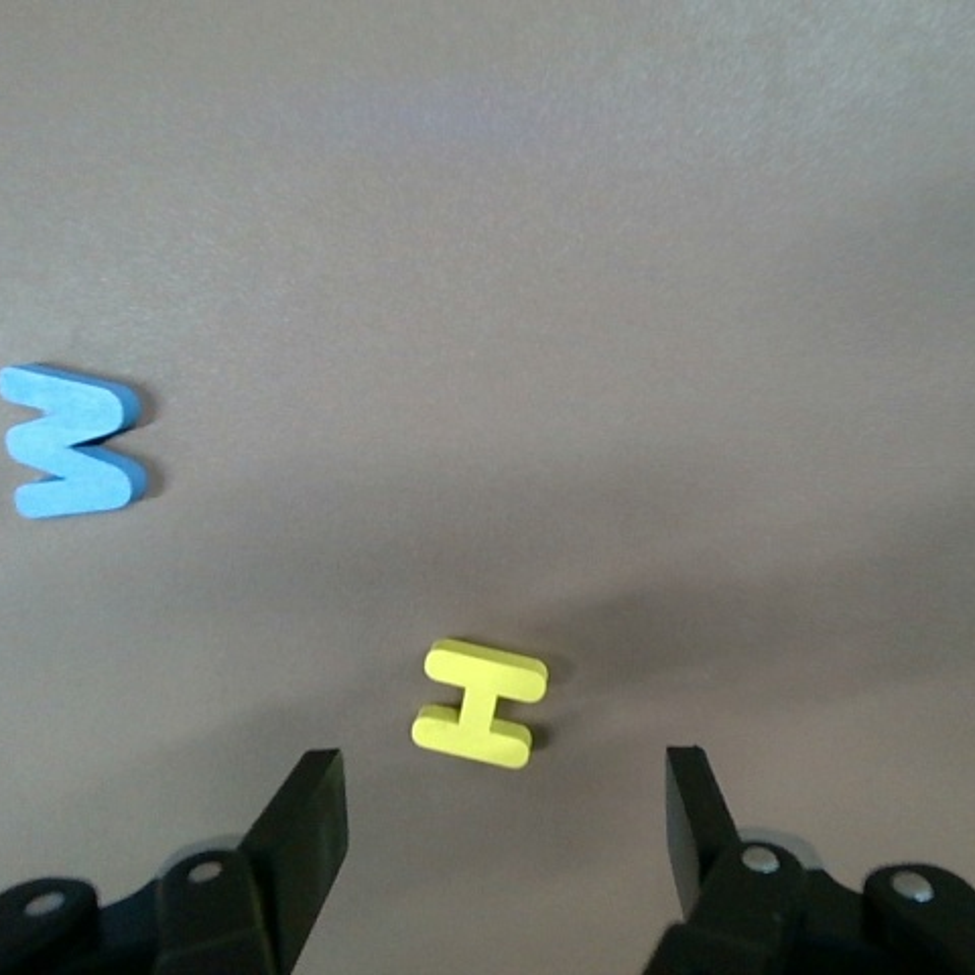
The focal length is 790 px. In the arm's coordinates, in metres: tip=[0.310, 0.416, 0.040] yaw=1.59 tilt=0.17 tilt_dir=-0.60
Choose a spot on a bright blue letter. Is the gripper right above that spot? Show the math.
Bright blue letter: pixel (86, 407)
Where the gripper would land: (527, 688)
Offset right in the picture ≈ -0.106 m
Offset up in the picture ≈ 0.073 m
Picture right, in the arm's axes = (cos(yaw), sin(yaw)) = (cos(1.59), sin(1.59)) = (-0.019, 1.000)
Picture up, in the arm's axes = (-sin(yaw), cos(yaw)) = (-1.000, -0.019)
Move = offset right · picture right + offset up · picture up = -0.106 · (-0.019, 1.000) + 0.073 · (-1.000, -0.019) = (-0.071, -0.107) m
New position = tip + move = (0.310, 0.416) + (-0.071, -0.107) = (0.239, 0.309) m
Distance to move = √((-0.071)² + (-0.107)²) = 0.128 m
Lined up (within 0.02 m)? 0.128 ≥ 0.02, so no
